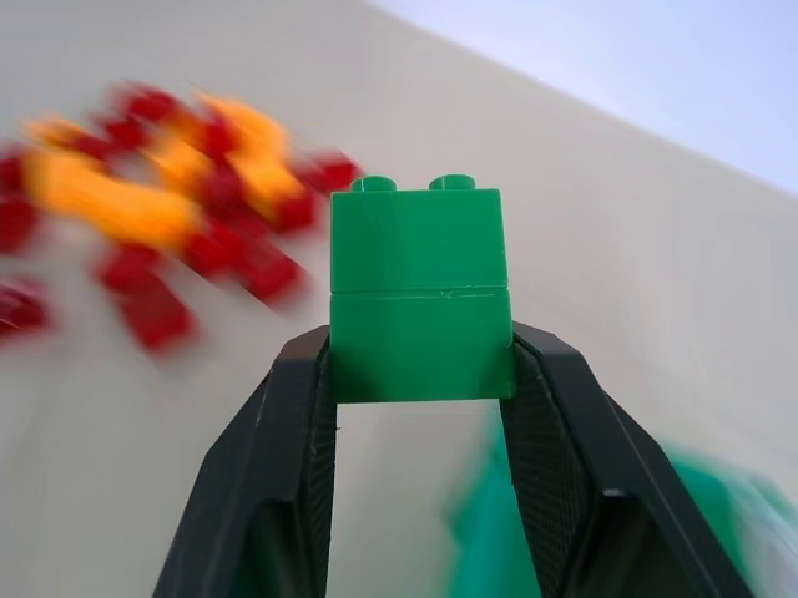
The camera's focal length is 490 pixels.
The distance between the lens and the green block is 9 centimeters.
Along its longest axis, the green block measures 3 centimeters.
A grasp on the green block requires a jaw opening of about 2 centimeters.
